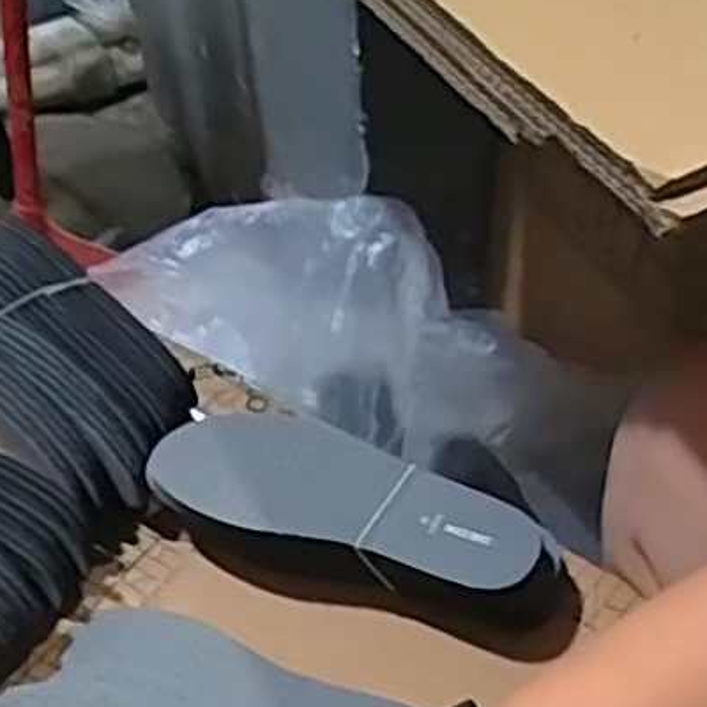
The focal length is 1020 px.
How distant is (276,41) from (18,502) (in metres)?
0.621

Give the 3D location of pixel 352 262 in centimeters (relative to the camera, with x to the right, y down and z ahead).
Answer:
(-0.1, -6.5, 80.3)

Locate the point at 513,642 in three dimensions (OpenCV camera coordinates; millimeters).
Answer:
(79, 143, 489)

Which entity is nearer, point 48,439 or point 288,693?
point 288,693

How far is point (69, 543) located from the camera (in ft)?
1.648

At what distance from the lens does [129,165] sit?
1405 millimetres

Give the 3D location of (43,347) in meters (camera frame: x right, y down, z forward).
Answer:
(-0.167, -0.001, 0.560)

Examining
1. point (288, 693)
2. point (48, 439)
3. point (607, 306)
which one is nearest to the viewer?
point (288, 693)

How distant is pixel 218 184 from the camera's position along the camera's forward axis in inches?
51.10

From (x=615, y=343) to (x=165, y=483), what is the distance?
37.3 cm

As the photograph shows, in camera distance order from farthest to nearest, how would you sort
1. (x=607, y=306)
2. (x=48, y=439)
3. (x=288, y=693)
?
(x=607, y=306) > (x=48, y=439) > (x=288, y=693)

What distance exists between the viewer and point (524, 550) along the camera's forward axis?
0.477 m

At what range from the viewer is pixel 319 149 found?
979 mm

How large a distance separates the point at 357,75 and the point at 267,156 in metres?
0.291

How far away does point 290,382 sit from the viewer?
815 mm

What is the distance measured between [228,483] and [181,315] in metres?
0.444

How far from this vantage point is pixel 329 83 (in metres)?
0.915

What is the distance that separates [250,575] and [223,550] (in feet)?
0.071

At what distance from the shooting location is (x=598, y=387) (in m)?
0.729

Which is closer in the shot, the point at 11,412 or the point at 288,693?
the point at 288,693

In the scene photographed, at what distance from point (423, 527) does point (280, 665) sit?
3.90 inches

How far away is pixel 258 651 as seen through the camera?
49.4cm
